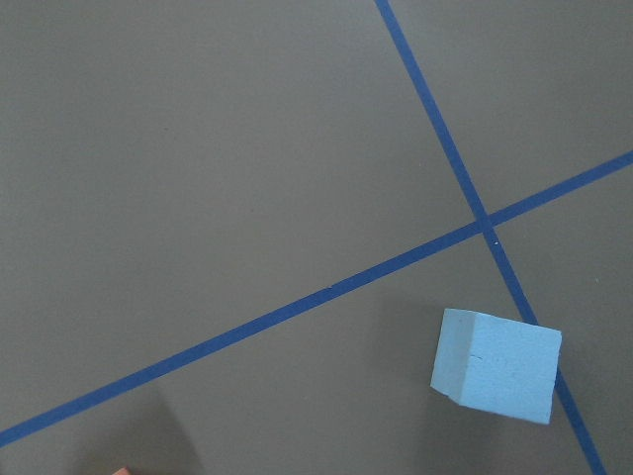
Q1. Find the depth of pixel (574, 126). Report lengths in centimetres.
A1. ~37.6 cm

Q2. At what distance from the camera does pixel (494, 19) appear? Report lengths in centimetres.
A2. ~38.2 cm

Q3. For the log: distance between pixel (272, 434) and pixel (238, 199)? Report lengths in centimetres.
A3. ~17.7 cm

Q4. How far into the scene is pixel (238, 199), counting from the camera? Report lengths in centimetres.
A4. ~35.2 cm

Q5. How far is pixel (12, 171) from me, looking through this camera? Report lengths in centimetres.
A5. ~34.3 cm

